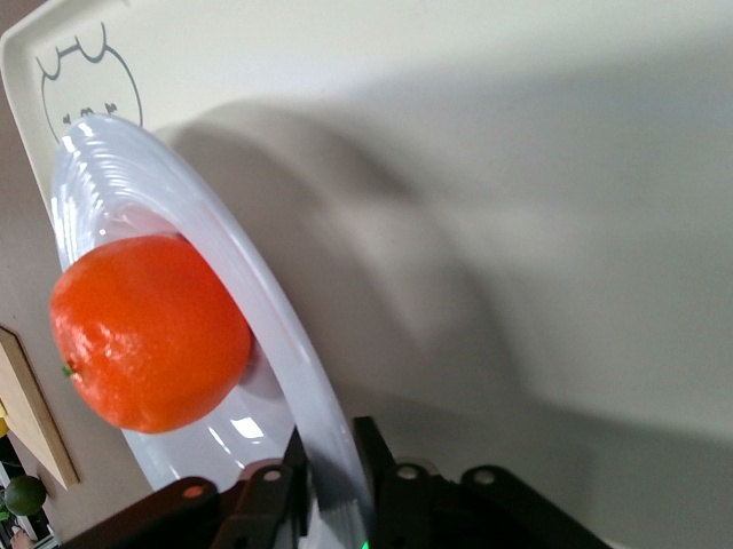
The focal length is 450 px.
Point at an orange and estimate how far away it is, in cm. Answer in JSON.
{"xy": [154, 337], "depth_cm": 14.0}
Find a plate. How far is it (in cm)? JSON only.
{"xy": [120, 185], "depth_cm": 15.8}
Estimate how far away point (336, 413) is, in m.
0.108
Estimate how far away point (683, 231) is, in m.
0.088
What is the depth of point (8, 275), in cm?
46.7
